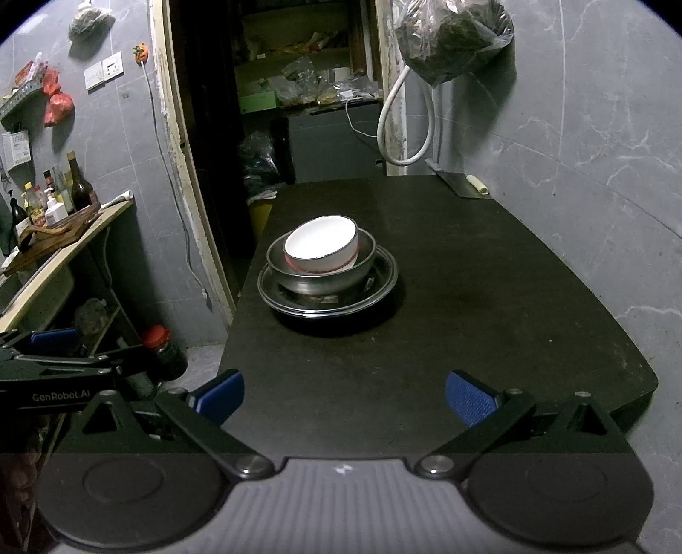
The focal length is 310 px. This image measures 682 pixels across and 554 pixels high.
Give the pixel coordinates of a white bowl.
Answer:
(322, 247)

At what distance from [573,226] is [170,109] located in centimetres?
111.8

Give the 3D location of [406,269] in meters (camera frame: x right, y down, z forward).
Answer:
(0.080, -0.031, 0.418)

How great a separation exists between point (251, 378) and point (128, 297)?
1218mm

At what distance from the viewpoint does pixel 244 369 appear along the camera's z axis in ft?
0.974

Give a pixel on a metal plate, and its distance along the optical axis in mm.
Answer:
(384,277), 355 mm

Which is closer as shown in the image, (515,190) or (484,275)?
(484,275)

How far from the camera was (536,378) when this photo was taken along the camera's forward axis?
254 mm

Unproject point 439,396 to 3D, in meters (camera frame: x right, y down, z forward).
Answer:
(0.081, 0.090, 0.256)

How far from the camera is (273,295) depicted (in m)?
0.346

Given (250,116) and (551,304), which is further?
(250,116)

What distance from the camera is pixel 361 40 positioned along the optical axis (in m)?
1.569

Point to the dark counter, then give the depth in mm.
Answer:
[469, 298], 358 mm

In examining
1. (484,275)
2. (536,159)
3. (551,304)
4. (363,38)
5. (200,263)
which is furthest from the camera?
(363,38)

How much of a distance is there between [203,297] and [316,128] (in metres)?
0.860

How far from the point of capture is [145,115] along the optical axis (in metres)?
0.761

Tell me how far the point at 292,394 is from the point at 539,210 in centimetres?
48.9

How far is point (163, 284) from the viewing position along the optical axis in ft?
3.780

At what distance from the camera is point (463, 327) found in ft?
1.051

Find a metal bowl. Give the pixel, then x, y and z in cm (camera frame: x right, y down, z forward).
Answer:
[328,273], at (-1.9, -2.1, 34.0)

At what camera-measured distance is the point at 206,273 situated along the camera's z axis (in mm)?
1158

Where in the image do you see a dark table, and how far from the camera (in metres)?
(490,298), 0.355 metres
